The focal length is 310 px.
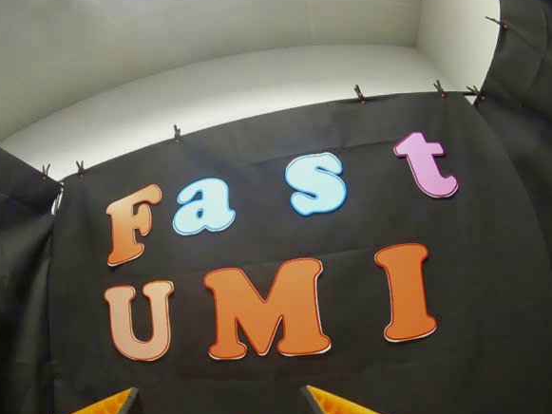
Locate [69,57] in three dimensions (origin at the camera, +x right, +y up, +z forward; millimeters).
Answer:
(-1565, 1559, 1888)

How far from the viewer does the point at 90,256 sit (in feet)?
3.31

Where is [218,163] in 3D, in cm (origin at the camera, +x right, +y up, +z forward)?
(-20.7, 18.7, 113.1)

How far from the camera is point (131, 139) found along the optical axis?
6.262 feet

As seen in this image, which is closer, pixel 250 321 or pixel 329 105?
pixel 250 321

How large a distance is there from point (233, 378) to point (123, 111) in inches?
89.61

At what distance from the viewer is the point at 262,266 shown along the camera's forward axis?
852 mm

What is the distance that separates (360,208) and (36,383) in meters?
1.29

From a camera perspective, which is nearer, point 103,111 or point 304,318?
point 304,318

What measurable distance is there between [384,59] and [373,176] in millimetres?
1918

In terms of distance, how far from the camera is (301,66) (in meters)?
2.19

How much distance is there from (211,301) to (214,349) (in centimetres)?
15.9

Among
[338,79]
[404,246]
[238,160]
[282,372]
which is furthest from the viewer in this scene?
[338,79]

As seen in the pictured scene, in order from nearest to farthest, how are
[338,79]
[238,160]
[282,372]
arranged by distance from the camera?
[282,372], [238,160], [338,79]

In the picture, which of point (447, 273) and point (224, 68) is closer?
point (447, 273)

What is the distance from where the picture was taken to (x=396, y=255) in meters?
0.81

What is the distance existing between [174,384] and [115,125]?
206.3cm

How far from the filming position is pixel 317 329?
2.404 feet

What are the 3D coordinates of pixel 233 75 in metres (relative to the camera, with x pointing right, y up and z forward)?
(-0.275, 1.183, 2.206)

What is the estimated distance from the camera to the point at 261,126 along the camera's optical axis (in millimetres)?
1217

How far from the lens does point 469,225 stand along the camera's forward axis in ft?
2.71

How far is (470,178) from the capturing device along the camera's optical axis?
919mm

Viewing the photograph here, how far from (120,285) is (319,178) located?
77.2cm
